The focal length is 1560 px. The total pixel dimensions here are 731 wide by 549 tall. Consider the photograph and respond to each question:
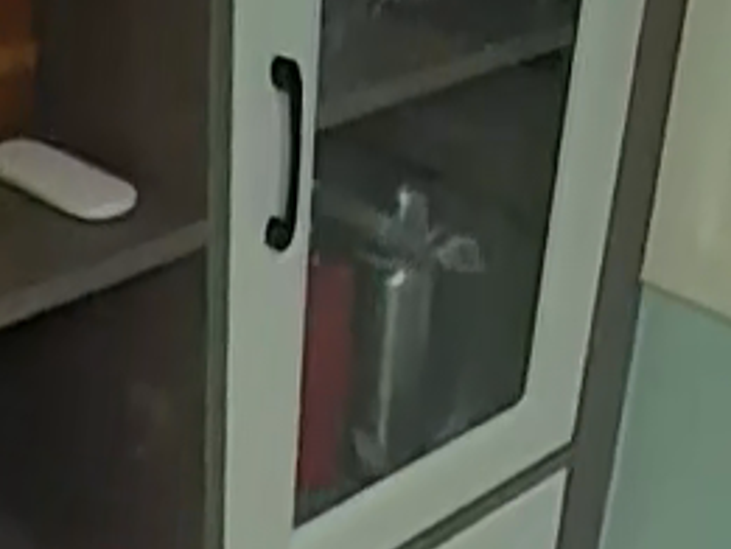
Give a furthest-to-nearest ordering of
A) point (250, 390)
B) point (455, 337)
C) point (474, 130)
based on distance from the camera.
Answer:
point (455, 337)
point (474, 130)
point (250, 390)

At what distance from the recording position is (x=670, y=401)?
1.313 metres

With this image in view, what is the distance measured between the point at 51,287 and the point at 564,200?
490 millimetres

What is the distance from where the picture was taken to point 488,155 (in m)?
1.137

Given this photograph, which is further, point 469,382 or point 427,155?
point 469,382

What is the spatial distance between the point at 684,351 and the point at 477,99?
1.046 ft

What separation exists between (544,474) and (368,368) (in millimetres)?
207

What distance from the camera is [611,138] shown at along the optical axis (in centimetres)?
124.8

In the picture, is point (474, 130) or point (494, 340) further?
point (494, 340)

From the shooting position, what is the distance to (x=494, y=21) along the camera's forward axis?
1.057 meters

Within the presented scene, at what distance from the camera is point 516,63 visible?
1108mm

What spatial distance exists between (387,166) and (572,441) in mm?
349

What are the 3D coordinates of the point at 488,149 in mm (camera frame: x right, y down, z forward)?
(90, -90, 1132)

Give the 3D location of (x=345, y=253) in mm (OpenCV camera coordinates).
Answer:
(-14, -15, 1123)

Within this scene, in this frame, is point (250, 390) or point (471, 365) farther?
point (471, 365)

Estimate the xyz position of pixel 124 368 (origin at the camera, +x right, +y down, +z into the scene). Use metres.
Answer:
(-0.150, 0.058, 0.968)

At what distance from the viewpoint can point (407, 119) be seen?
108.8 centimetres

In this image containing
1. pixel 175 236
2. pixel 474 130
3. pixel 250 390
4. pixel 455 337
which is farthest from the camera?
pixel 455 337

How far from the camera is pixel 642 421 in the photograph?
1340mm

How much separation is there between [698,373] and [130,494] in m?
0.504

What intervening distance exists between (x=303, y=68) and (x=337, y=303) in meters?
0.356

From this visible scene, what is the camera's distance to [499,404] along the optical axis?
1269mm

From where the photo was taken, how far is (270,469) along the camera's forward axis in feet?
3.430
